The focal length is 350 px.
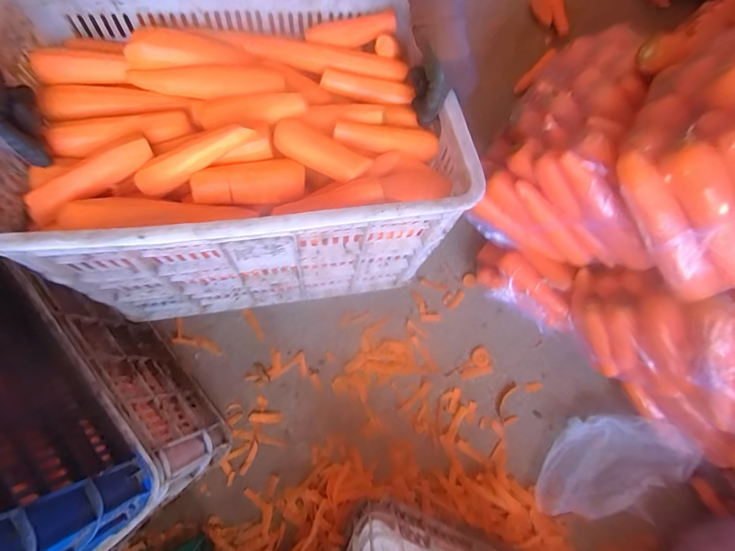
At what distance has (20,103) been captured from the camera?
0.37m

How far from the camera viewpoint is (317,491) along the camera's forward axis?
0.67m

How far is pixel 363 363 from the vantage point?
29.26 inches

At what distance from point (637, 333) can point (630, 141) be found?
0.894 feet

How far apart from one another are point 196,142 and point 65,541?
410 millimetres

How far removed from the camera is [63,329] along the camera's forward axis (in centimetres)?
49.4

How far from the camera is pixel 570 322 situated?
24.86 inches

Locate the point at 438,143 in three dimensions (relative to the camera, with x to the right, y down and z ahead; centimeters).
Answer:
(9.4, -17.4, 46.6)

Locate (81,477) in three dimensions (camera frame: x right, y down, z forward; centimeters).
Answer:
(-29.4, 20.8, 36.3)

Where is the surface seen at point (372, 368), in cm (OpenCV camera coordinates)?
(1.0, 19.6, 74.3)

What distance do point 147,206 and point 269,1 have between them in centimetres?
32.5

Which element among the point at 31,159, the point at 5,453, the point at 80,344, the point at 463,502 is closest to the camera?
the point at 5,453

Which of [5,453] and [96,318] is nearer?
[5,453]

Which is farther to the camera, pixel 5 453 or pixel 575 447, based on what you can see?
pixel 575 447

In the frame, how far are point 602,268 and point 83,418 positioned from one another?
0.76m

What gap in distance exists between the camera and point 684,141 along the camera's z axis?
0.36 meters

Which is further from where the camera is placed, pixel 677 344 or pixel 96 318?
pixel 96 318

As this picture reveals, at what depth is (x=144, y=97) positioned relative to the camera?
440mm

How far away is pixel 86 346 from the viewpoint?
0.51 m

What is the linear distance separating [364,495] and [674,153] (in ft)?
2.31

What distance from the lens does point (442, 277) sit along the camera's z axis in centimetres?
79.2

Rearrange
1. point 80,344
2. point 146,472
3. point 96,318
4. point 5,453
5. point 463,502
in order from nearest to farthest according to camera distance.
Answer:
point 5,453 < point 146,472 < point 80,344 < point 96,318 < point 463,502

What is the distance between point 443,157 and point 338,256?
0.19 meters
